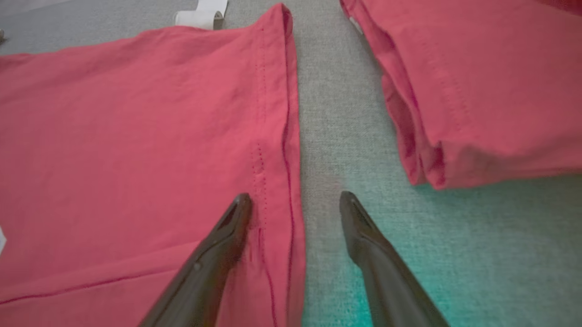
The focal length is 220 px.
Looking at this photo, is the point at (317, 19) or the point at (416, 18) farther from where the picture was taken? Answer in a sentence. It would be the point at (317, 19).
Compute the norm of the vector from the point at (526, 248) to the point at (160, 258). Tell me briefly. Roughly 15.4 centimetres in a straight line.
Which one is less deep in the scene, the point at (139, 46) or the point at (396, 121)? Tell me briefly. Going with the point at (396, 121).
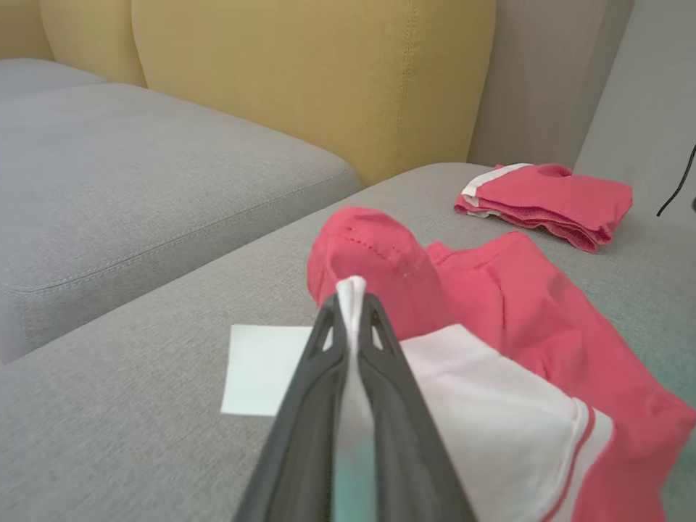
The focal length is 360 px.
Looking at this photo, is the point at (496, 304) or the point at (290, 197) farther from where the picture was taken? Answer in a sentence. It would be the point at (290, 197).
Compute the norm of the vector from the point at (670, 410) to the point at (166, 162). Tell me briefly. Roughly 62.0 centimetres in a straight line.
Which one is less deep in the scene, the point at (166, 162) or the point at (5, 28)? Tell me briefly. Going with the point at (166, 162).
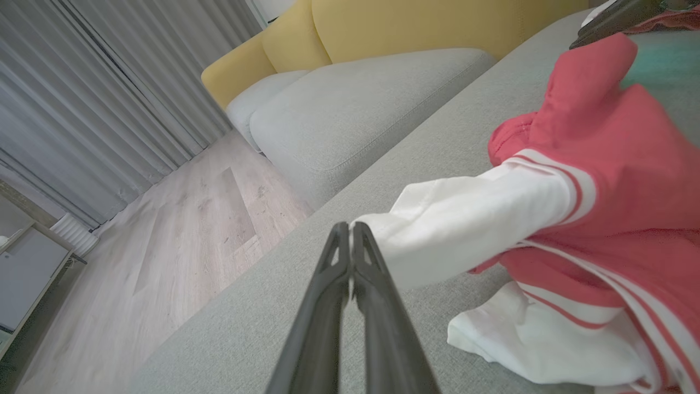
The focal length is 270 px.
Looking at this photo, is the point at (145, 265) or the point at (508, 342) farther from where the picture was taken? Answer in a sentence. It would be the point at (145, 265).
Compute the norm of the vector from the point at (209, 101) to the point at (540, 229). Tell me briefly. Roughly 358.2 centimetres in a straight line.
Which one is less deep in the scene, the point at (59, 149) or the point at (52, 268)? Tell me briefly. Going with the point at (52, 268).
